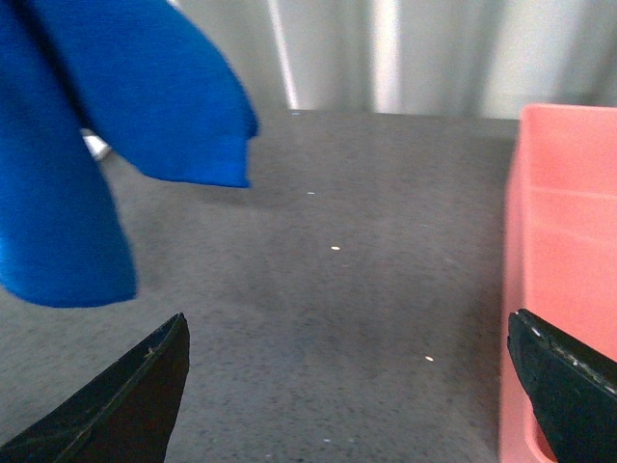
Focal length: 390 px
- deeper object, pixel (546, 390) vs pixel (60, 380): Pixel (60, 380).
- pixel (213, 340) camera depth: 38.9 cm.
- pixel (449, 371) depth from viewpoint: 33.3 cm.
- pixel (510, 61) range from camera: 50.0 cm.
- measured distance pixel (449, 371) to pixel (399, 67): 40.5 cm.
